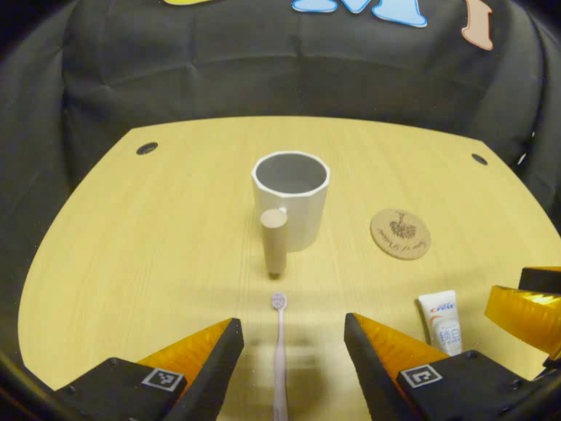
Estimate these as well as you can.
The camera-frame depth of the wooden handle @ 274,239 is 7.8 in.
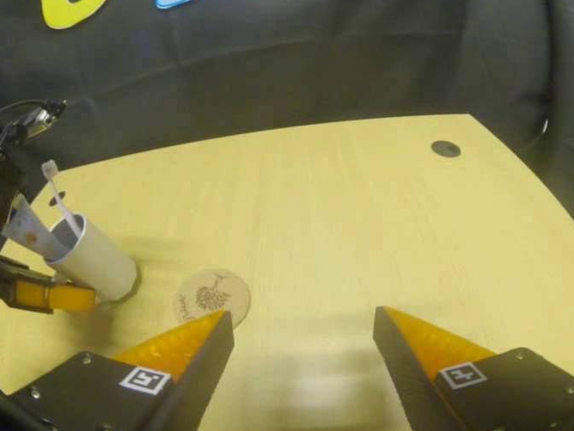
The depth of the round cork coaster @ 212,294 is 11.9 in.
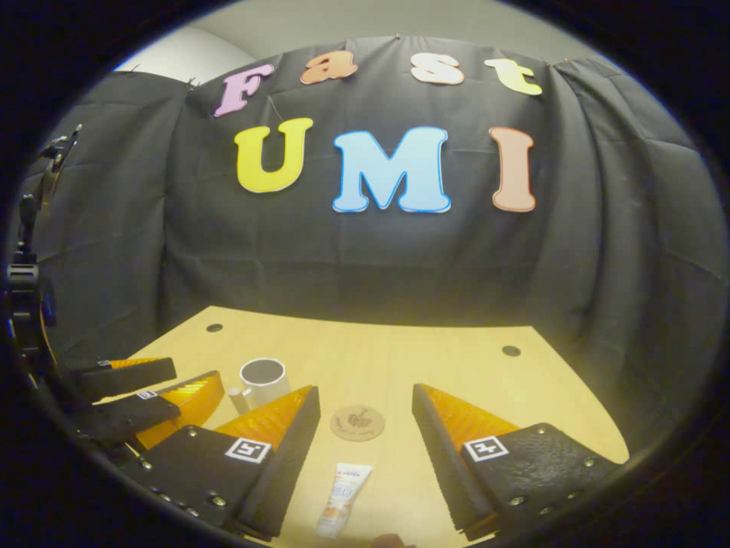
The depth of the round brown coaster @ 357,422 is 13.6 in.
